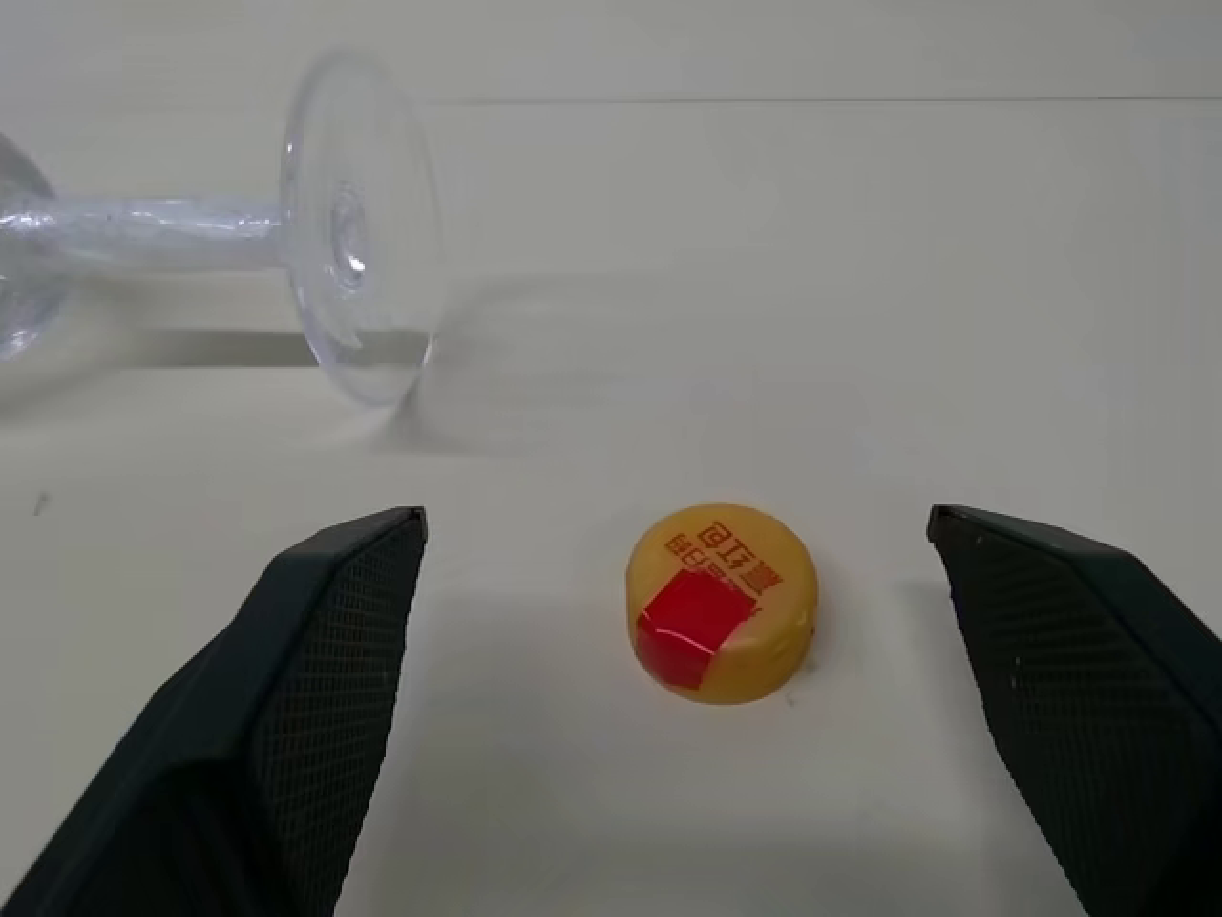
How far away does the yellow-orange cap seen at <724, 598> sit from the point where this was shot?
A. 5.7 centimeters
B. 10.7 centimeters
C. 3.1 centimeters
B
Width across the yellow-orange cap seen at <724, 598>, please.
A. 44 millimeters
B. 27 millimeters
B
